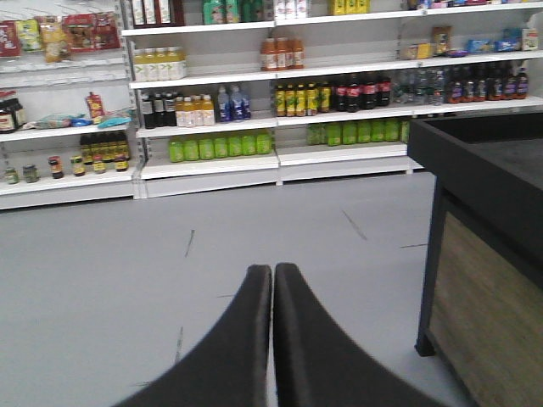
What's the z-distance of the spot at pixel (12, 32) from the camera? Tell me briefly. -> About 2.56 m.
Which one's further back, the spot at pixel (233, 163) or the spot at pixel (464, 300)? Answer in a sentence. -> The spot at pixel (233, 163) is the more distant one.
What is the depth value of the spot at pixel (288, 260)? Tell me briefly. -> 1.89 m or so.
